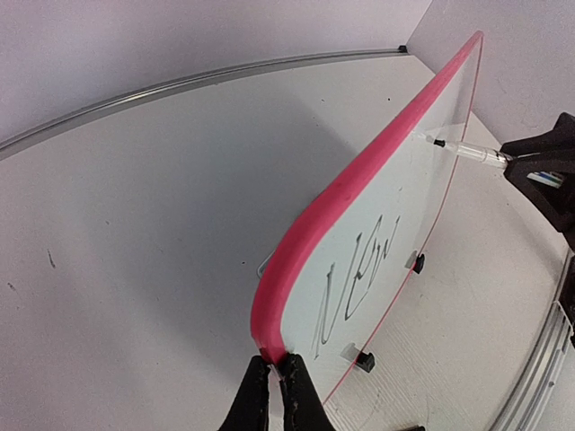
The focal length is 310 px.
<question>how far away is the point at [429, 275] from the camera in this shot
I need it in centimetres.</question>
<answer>Approximately 39.9 cm.</answer>
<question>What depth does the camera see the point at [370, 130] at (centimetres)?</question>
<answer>52.3 cm.</answer>
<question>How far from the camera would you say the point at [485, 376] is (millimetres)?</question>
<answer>336 mm, roughly.</answer>
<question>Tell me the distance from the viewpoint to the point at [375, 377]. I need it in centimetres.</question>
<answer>Depth: 31.0 cm.</answer>
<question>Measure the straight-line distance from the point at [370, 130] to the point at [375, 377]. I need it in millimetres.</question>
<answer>Roughly 404 mm.</answer>
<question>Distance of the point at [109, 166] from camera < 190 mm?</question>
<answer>No</answer>
